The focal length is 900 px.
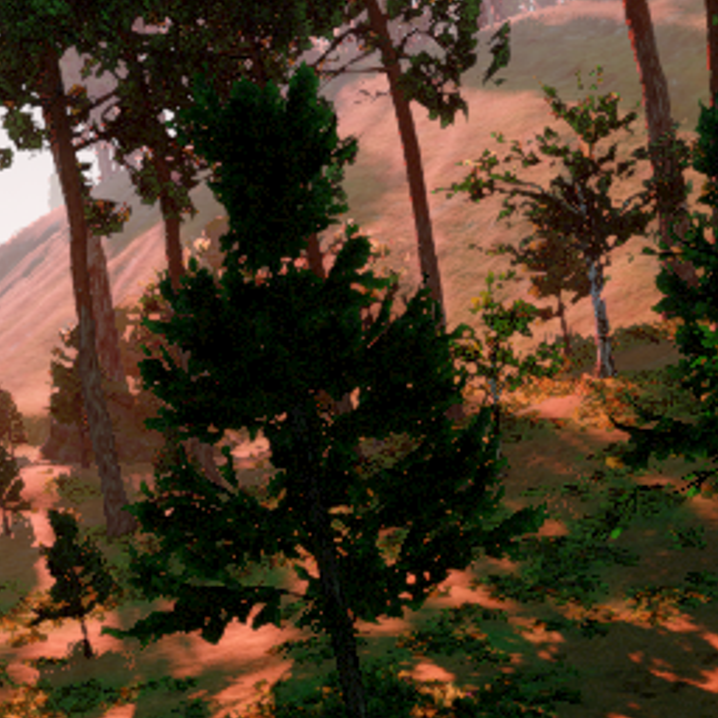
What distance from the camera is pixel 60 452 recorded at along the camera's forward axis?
4167cm

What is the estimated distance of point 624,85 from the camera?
70.5 metres

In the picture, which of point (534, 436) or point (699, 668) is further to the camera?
point (534, 436)

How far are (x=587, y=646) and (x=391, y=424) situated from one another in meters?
7.43

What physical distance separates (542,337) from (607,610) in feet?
86.2

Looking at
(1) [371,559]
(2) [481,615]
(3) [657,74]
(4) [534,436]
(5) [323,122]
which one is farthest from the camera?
(3) [657,74]

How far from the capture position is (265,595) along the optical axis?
35.3 feet

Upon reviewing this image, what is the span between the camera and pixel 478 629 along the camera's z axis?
55.5 feet

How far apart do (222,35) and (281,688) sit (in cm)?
2377

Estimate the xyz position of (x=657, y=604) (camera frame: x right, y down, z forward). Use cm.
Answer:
(554, 476, 1737)

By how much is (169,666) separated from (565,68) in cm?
7053

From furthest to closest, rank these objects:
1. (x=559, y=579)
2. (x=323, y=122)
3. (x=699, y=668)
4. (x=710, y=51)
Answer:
(x=710, y=51), (x=559, y=579), (x=699, y=668), (x=323, y=122)

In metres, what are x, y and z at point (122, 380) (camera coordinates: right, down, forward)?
(-12.24, 1.26, 45.12)

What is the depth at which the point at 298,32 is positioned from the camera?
31064 mm

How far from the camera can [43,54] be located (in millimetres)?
29279

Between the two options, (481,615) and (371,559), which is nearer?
(371,559)

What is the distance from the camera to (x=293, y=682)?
15.3 m

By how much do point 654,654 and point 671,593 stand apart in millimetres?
2748

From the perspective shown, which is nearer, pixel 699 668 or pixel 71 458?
pixel 699 668

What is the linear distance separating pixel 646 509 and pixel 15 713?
609 inches

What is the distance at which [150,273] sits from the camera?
7179 cm

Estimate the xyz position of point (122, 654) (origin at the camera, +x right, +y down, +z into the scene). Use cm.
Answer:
(-552, 692, 1953)

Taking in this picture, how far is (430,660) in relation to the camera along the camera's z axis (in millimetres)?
15640
